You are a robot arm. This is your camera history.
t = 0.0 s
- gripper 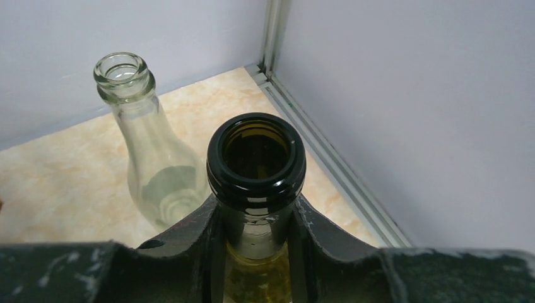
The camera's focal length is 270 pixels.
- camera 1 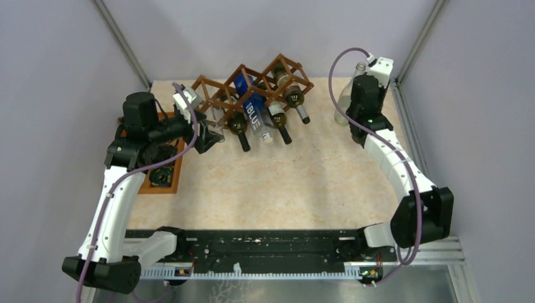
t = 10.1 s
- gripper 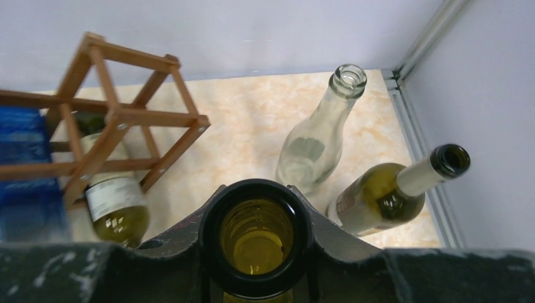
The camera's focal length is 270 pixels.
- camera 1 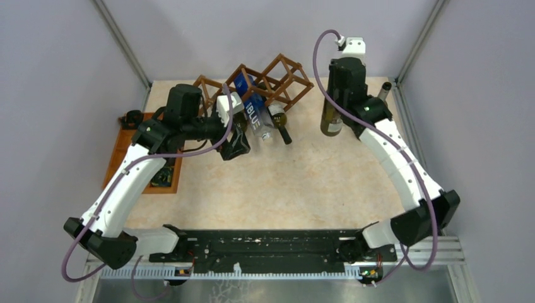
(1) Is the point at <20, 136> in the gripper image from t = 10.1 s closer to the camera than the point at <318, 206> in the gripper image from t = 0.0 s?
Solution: Yes.
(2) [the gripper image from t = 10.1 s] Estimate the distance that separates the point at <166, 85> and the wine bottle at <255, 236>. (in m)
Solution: 0.530
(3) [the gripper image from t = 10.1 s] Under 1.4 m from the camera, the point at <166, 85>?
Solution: Yes.
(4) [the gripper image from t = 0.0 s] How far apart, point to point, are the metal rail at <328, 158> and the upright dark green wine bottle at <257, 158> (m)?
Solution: 0.428
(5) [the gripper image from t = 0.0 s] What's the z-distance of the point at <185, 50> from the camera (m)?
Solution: 0.486
